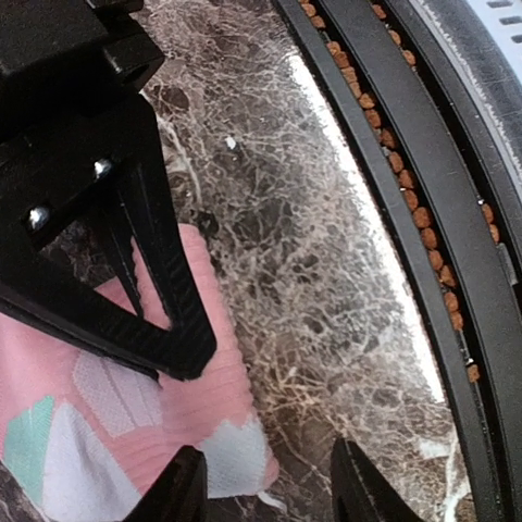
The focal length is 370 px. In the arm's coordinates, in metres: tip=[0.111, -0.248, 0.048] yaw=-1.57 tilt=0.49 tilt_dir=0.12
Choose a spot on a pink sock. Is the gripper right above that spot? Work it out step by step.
Pink sock: at (85, 429)
Spot straight below the gripper: (273, 436)
Gap right in the picture ≈ -0.072 m
Gap up in the picture ≈ -0.006 m
Picture right, in the arm's axes = (cos(yaw), sin(yaw)) = (cos(-1.57), sin(-1.57)) = (0.001, -1.000)
Picture up, in the arm's axes = (-sin(yaw), cos(yaw)) = (1.000, 0.001)
Move = gap right × picture right + gap up × picture up = -0.072 × (0.001, -1.000) + (-0.006) × (1.000, 0.001) = (-0.006, 0.072) m
Target = tip + move = (0.111, -0.248) + (-0.006, 0.072) = (0.105, -0.176) m
Distance to move = √((-0.006)² + 0.072²) = 0.072 m
Lined up (within 0.02 m)? 0.072 ≥ 0.02, so no
